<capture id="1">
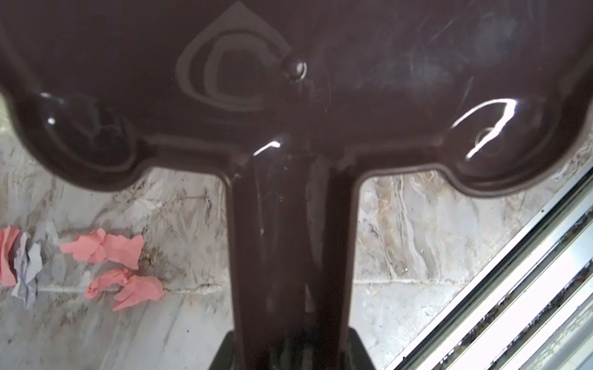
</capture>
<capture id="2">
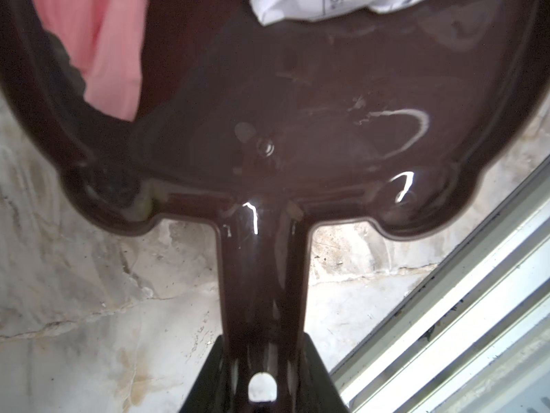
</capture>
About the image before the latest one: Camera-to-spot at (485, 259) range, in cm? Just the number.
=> 33.3
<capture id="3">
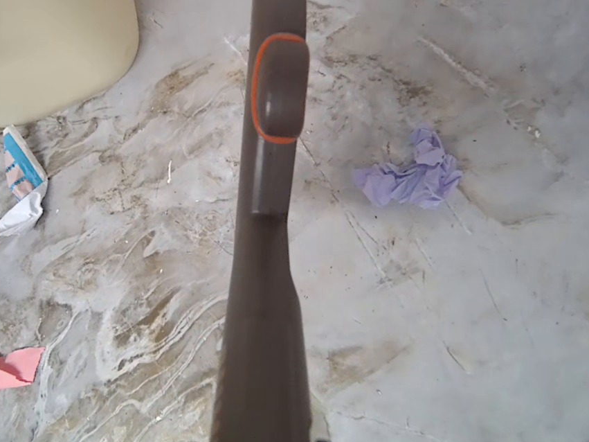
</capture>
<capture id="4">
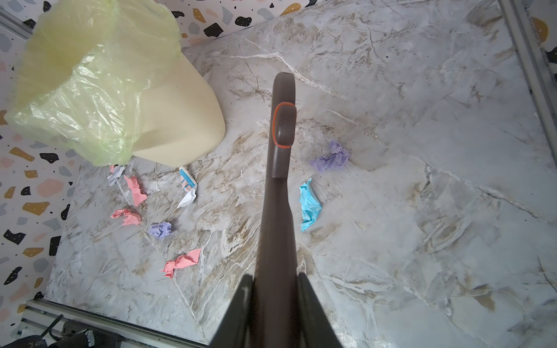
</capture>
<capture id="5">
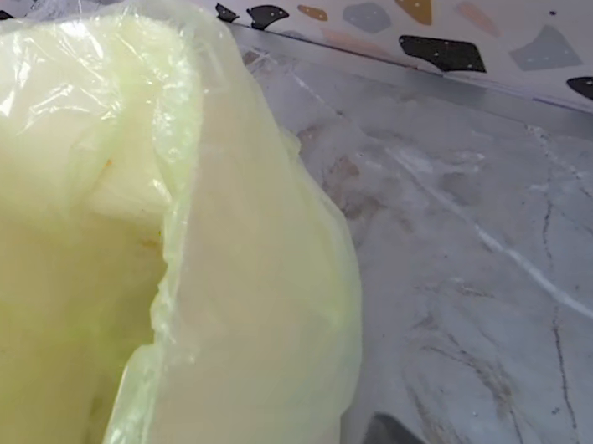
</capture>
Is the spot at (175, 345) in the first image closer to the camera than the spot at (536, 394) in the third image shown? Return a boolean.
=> False
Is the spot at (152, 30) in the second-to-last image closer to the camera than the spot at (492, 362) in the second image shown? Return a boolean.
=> False
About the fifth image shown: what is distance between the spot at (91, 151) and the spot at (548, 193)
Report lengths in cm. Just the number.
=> 28.9
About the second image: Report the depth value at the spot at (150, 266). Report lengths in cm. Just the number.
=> 15.2
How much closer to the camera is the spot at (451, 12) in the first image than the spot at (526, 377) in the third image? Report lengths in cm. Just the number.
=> 24.3
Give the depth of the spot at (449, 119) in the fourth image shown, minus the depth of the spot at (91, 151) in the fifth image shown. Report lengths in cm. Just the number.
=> 7.2
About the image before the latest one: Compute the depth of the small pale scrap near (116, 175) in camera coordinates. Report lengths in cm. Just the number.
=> 56.8
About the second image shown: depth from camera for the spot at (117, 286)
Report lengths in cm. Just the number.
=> 15.5
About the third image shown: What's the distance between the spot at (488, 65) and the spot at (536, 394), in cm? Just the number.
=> 21.1
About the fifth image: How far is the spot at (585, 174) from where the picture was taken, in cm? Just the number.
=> 42.1
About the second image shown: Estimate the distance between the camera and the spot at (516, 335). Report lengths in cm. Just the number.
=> 16.1
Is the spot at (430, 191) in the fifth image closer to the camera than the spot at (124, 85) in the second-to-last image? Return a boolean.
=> False
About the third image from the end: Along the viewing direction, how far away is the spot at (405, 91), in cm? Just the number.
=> 35.7
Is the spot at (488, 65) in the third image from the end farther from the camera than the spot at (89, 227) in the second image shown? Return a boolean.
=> True
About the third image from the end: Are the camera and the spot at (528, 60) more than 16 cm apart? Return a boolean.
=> True
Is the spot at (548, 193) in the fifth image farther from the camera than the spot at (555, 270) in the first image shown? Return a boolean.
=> True
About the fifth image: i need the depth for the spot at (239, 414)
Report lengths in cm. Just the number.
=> 17.0
